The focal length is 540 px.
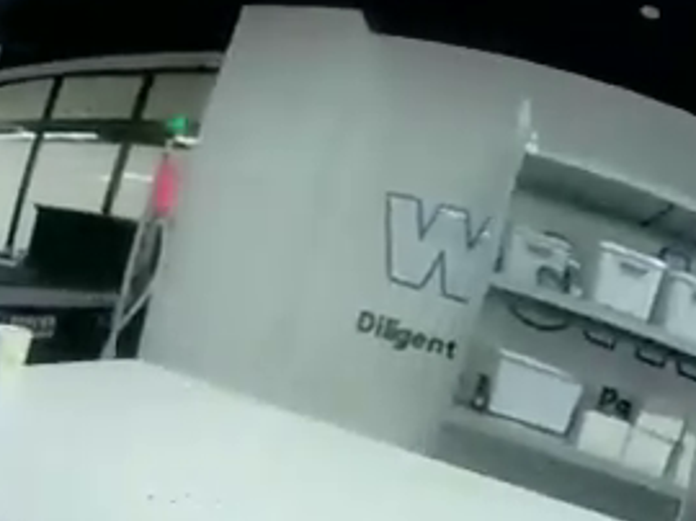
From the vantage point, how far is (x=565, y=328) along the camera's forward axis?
8.293 ft

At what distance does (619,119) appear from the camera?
2629mm

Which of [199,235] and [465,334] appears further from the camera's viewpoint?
[199,235]

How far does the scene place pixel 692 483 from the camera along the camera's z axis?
122.1cm

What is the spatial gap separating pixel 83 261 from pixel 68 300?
1060 millimetres

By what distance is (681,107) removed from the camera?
252.7 cm

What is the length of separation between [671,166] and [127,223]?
10.500 feet

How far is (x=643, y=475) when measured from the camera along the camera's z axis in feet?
6.133

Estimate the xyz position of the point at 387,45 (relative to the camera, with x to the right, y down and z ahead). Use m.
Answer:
(0.237, -1.249, 2.947)

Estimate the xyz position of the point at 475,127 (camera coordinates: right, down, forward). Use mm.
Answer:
(669, -727, 2790)

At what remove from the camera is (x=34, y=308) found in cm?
218.7

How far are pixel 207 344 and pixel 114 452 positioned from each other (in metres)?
2.312

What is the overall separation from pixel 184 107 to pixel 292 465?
11.332ft

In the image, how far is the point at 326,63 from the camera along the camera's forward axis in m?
2.914

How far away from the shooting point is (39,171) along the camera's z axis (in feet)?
12.905

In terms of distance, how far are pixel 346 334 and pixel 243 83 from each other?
1.528 meters

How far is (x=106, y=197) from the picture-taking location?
3740mm

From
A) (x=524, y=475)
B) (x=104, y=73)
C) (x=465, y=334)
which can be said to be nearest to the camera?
(x=465, y=334)

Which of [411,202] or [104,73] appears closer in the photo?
[411,202]

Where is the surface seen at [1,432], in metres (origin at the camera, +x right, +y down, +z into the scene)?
(-0.413, 0.182, 0.528)

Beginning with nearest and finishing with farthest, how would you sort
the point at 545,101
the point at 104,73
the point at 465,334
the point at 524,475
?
the point at 465,334 → the point at 524,475 → the point at 545,101 → the point at 104,73

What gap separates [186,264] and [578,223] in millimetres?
2054

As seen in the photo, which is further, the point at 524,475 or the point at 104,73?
the point at 104,73
